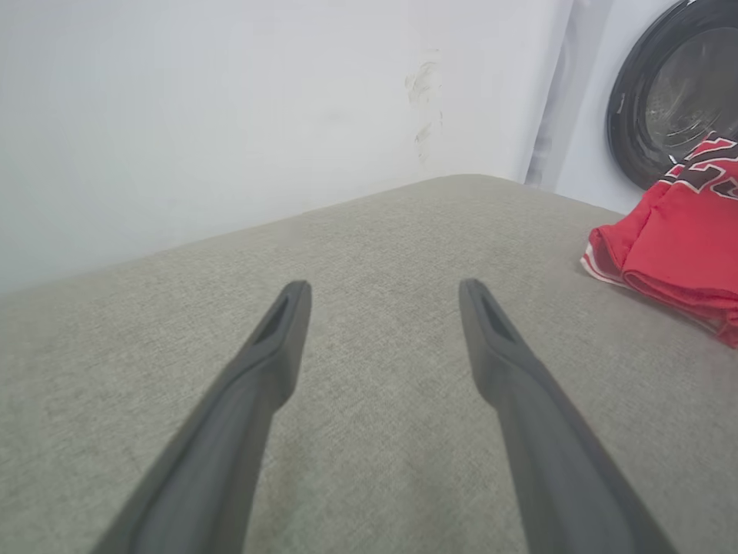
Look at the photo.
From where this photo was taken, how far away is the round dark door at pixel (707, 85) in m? The z-distance from the camera to the round dark door at pixel (707, 85) is 0.796 m.
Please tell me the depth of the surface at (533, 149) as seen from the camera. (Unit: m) The range from the camera to the surface at (533, 149) is 1.038 m.
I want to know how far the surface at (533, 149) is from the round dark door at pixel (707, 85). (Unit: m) Measured point to point, the surface at (533, 149) and the round dark door at pixel (707, 85) are 0.427 m apart.
